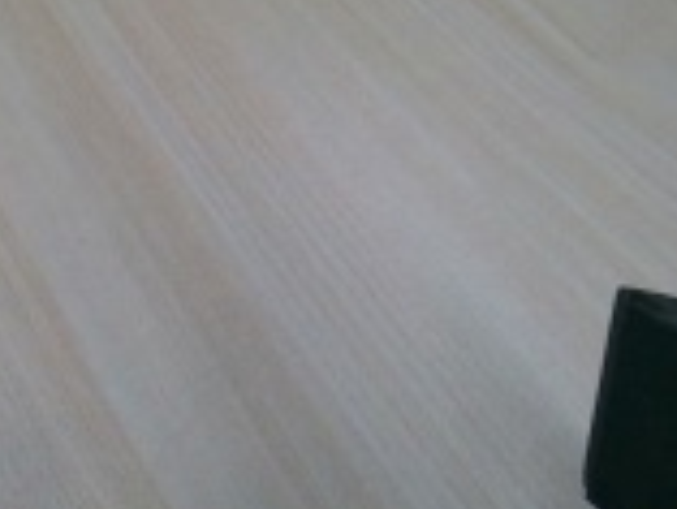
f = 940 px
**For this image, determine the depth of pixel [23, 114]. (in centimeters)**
18.2

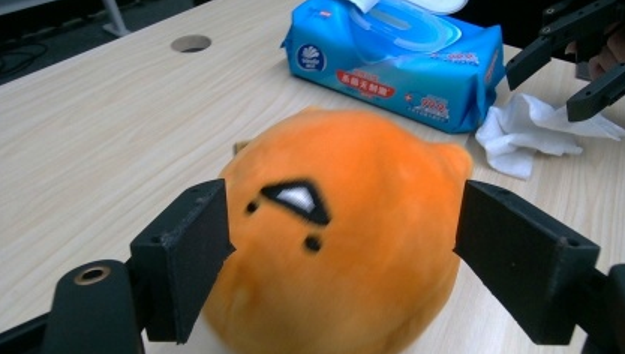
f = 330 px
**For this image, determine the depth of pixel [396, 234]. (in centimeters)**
11.8

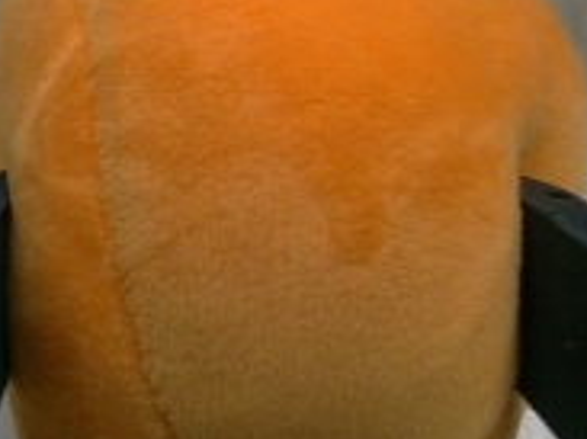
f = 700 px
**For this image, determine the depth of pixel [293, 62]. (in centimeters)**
7.4

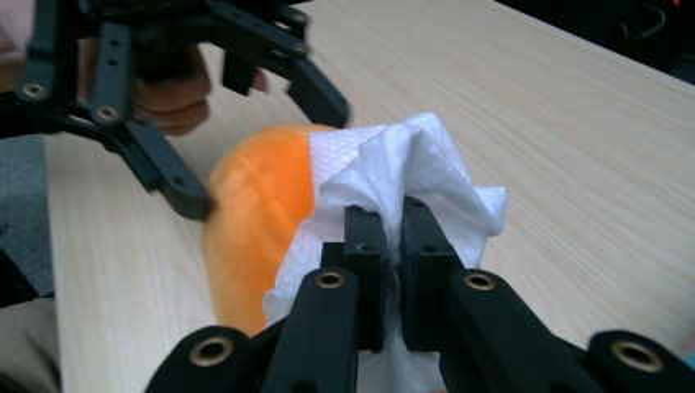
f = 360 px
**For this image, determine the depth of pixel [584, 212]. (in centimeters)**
26.4

